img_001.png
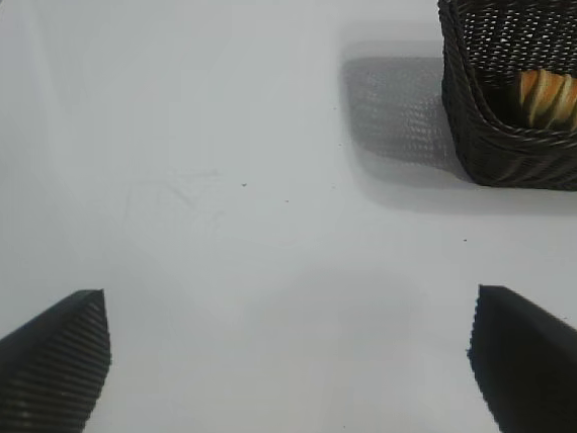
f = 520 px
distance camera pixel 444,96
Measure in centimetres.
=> 52.0
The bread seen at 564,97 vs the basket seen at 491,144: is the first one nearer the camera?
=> No
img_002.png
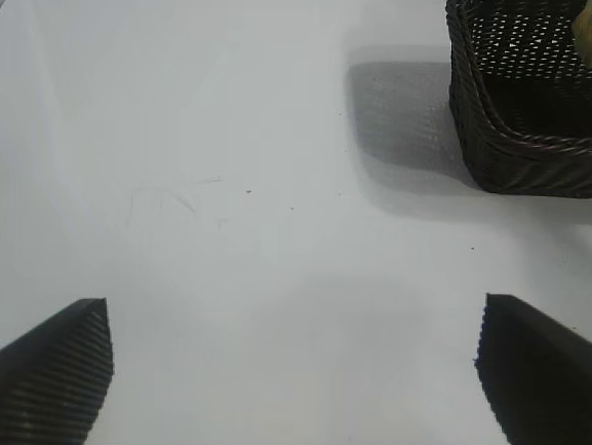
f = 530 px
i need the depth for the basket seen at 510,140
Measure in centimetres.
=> 38.7
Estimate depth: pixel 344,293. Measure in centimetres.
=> 39.9
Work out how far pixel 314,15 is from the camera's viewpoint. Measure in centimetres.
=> 61.2
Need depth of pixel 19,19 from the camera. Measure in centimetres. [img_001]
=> 58.6
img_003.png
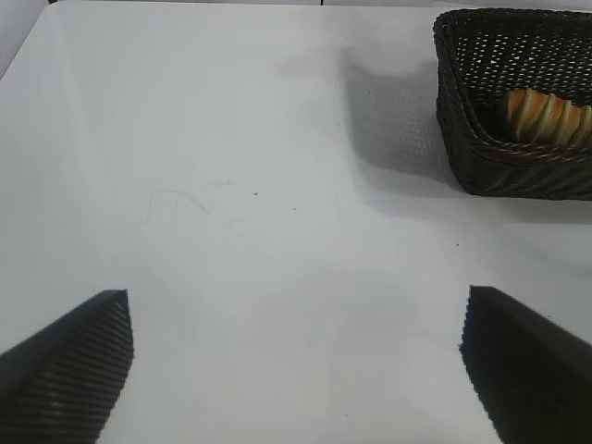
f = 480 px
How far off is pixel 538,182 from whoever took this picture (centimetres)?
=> 43.0
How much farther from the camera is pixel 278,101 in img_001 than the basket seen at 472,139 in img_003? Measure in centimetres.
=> 12.5
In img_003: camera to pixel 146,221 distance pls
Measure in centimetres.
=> 43.0
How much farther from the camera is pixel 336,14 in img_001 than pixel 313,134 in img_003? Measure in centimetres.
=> 10.2
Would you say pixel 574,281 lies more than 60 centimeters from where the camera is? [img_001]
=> No
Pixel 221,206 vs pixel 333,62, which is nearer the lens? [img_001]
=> pixel 221,206
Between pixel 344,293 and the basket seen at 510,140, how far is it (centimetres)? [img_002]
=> 16.5
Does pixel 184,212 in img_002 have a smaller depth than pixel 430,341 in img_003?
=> No
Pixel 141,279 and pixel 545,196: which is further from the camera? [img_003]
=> pixel 545,196
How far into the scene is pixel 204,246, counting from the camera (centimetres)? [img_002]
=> 42.0
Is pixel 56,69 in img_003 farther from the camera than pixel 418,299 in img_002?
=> Yes
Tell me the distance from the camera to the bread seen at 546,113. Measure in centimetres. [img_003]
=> 47.3
